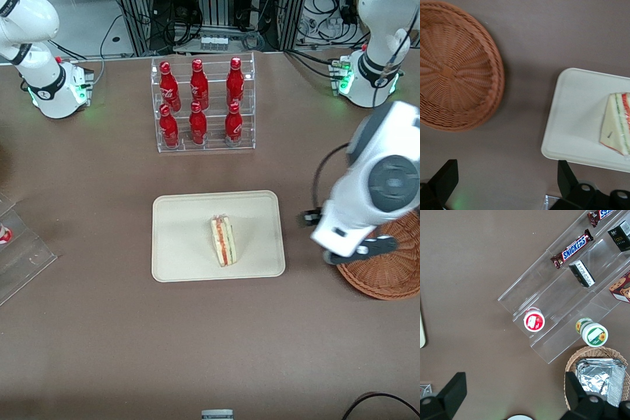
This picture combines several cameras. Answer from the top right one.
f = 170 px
| the basket seen at 442,65 gripper-relative location (mm; count left and down and forward as positive) | [184, -111, 278] |
